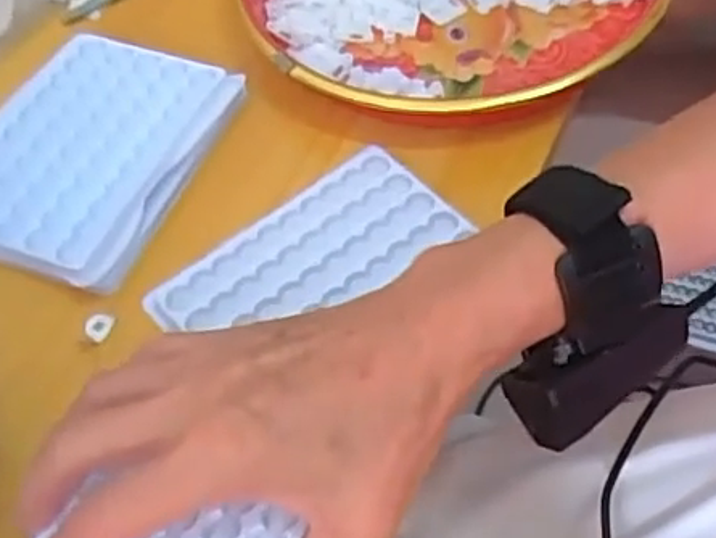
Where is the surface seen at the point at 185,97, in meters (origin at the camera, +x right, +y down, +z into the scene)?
(-0.077, -0.078, 0.449)

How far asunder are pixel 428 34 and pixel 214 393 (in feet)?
0.862

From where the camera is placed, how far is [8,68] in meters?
0.513

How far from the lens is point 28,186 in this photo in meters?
0.428

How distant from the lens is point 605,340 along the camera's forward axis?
311 mm

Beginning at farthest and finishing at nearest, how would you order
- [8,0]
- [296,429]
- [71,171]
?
[8,0] → [71,171] → [296,429]

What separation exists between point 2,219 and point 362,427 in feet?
0.704

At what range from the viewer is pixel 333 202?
16.49 inches

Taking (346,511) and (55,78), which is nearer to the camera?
(346,511)

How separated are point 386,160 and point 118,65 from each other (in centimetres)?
13.7

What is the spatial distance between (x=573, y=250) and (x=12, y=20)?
14.17 inches

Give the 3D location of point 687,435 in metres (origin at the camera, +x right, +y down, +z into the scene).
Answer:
(0.175, 0.088, 0.466)

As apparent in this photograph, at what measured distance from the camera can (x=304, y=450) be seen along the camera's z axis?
27.8cm

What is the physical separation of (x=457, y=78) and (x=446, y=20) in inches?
1.56

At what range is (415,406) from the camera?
0.924ft

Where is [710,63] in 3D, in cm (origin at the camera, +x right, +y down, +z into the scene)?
(45.1, -26.3, 114.4)

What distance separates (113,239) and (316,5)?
0.548ft

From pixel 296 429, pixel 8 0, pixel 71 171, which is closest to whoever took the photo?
pixel 296 429

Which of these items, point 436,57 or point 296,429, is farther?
point 436,57

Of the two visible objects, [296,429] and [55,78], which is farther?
[55,78]

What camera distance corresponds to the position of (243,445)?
0.909 ft

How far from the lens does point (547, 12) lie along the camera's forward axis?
481 millimetres

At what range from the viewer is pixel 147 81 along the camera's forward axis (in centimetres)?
45.9
